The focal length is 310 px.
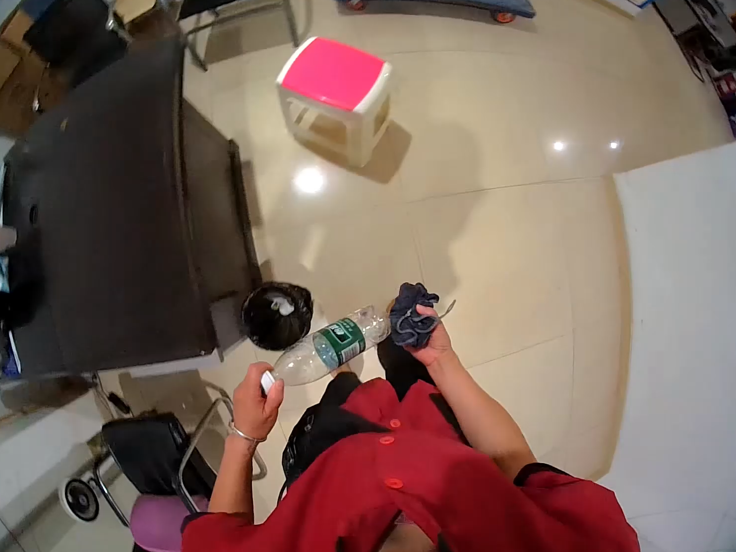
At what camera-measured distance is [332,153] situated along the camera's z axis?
3.942ft

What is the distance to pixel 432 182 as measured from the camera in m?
1.260

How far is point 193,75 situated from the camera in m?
1.174

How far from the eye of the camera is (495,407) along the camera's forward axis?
0.411 metres

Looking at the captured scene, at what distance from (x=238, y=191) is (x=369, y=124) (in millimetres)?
620

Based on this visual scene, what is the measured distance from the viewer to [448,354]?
0.485 meters

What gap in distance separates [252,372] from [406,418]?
0.935ft

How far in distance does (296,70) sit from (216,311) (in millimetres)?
839

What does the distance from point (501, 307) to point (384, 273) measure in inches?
22.01

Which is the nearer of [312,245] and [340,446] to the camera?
[340,446]

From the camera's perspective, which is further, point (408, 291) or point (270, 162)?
point (270, 162)

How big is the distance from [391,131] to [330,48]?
19.48 inches

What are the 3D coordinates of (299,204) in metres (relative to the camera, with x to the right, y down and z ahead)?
(-0.293, -0.307, 1.258)

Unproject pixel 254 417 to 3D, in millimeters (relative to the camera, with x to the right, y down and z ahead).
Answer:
(-150, 188, 354)

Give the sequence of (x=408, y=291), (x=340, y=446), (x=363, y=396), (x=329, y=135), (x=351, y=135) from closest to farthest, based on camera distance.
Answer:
1. (x=340, y=446)
2. (x=408, y=291)
3. (x=363, y=396)
4. (x=351, y=135)
5. (x=329, y=135)

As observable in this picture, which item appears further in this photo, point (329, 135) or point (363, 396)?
point (329, 135)

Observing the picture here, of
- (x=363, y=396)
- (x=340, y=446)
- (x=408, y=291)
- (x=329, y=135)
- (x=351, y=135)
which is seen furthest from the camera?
(x=329, y=135)

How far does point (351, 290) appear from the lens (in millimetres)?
1313

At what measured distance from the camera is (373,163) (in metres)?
1.231

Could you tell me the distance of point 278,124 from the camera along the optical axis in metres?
1.169

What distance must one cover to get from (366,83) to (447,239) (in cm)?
74.9

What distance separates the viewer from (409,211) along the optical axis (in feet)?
4.220

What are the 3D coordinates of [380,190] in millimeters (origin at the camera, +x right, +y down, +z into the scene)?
(51, -363, 1264)
